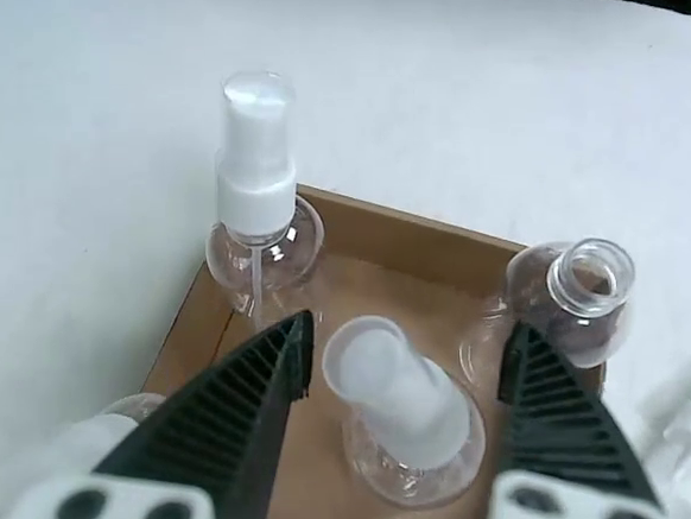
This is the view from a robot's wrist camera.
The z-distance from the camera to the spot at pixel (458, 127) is 31.6 cm.
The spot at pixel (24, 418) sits 25.7 cm from the camera.
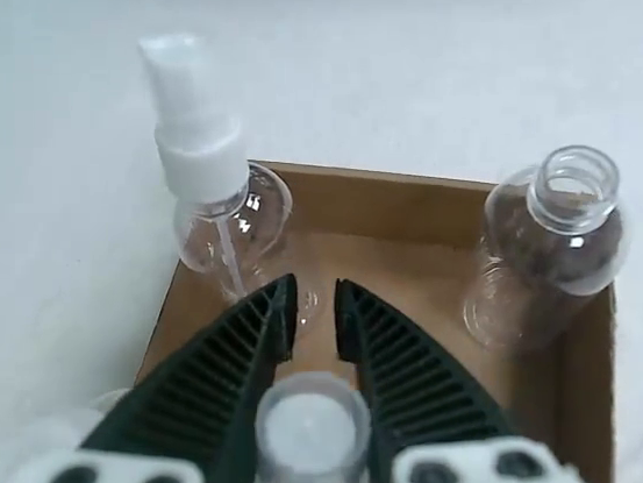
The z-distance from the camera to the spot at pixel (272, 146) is 31.6 cm.
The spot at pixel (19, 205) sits 33.2 cm from the camera.
